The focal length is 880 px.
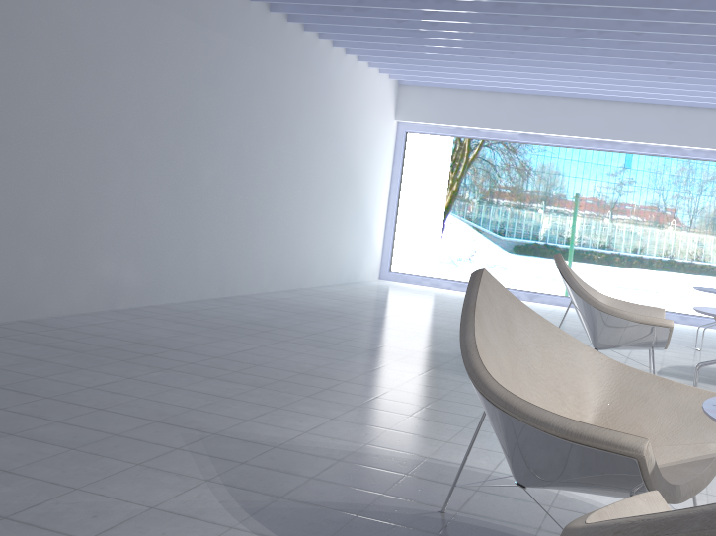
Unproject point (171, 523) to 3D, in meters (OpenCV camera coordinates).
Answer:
(-0.50, 0.68, 2.39)

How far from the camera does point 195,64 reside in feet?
21.5

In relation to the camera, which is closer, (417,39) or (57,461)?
(57,461)

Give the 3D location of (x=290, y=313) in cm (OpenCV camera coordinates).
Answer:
(-52, 35, 691)

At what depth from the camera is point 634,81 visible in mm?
8750

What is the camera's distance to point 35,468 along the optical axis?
2.72m

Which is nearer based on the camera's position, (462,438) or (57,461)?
(57,461)

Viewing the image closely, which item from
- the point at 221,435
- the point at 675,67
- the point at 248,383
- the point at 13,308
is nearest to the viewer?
the point at 221,435

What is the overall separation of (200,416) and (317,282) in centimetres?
575

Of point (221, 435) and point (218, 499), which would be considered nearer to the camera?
point (218, 499)

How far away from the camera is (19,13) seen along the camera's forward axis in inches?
193

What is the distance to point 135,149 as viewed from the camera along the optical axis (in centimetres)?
604

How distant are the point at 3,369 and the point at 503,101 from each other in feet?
24.8

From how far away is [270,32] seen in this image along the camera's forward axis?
7.55 meters

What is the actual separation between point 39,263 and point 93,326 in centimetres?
49

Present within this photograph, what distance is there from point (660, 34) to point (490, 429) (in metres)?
4.22

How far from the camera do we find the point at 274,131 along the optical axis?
310 inches

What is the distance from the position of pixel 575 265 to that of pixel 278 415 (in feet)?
28.8

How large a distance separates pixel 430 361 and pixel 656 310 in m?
1.56

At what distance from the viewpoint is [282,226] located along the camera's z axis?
27.3 feet

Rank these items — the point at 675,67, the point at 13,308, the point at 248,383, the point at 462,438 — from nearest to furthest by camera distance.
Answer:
the point at 462,438 → the point at 248,383 → the point at 13,308 → the point at 675,67

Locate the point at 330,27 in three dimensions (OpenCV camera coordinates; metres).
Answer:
(-0.25, -2.22, 8.05)

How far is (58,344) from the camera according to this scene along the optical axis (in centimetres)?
467
